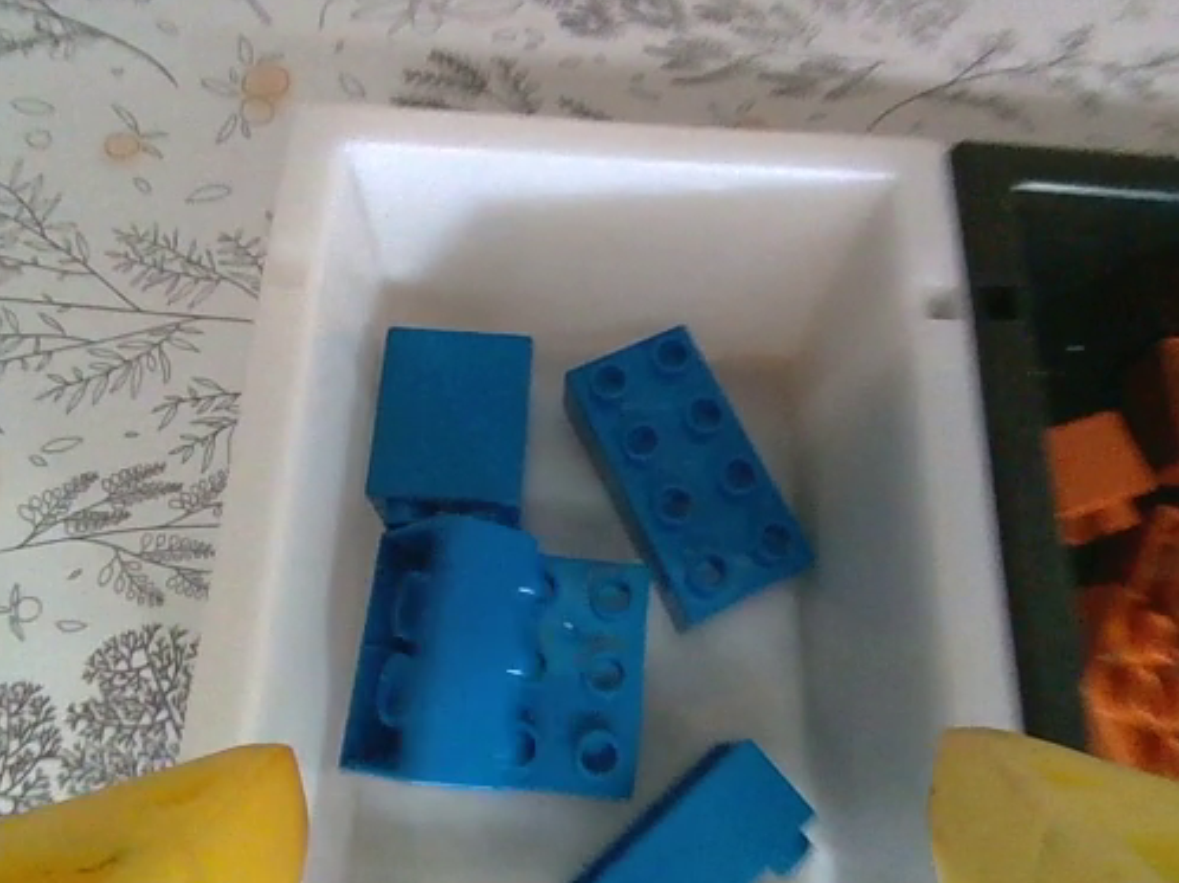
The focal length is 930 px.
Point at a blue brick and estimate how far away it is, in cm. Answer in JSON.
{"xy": [711, 521], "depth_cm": 20.2}
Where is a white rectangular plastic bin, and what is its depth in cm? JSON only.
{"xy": [806, 249], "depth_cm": 18.8}
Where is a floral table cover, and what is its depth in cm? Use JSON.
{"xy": [79, 67], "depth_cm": 25.9}
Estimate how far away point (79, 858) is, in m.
0.071
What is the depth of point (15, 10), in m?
0.264
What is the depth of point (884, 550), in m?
0.165
